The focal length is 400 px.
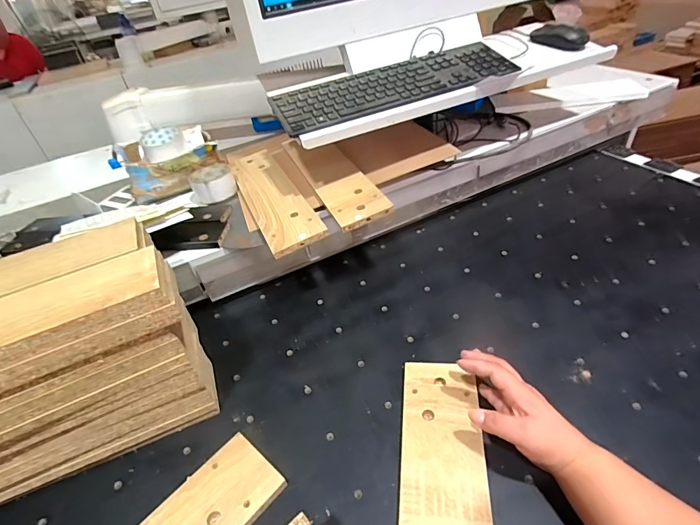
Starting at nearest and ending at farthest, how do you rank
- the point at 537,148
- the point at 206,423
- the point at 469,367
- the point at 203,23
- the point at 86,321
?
1. the point at 86,321
2. the point at 469,367
3. the point at 206,423
4. the point at 537,148
5. the point at 203,23

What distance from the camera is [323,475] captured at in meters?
0.452

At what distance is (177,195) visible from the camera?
804 millimetres

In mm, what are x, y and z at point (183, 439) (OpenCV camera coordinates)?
(-214, 227, 511)

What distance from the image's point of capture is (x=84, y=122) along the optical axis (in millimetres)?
1900

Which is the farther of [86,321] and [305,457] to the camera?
[305,457]

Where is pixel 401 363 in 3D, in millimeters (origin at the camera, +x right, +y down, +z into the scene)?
(70, 138, 549)

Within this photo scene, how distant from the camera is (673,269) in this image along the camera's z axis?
0.623m

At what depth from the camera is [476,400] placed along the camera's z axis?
48.6 cm

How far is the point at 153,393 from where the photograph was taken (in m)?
0.470

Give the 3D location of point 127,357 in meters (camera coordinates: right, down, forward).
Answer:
(-0.243, 0.104, 0.435)

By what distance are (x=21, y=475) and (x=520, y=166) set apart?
94.3cm

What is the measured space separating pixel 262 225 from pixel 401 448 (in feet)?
1.274

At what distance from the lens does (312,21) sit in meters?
0.702

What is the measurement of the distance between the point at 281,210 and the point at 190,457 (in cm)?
38.1

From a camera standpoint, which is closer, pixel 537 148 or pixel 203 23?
pixel 537 148

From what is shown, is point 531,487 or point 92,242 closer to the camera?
point 531,487

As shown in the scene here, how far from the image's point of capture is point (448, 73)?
27.45 inches

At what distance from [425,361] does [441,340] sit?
0.052 metres

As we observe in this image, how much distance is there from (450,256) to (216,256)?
403 millimetres

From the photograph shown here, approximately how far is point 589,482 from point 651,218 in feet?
1.847

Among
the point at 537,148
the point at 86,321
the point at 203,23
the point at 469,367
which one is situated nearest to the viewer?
the point at 86,321

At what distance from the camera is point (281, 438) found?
488 mm
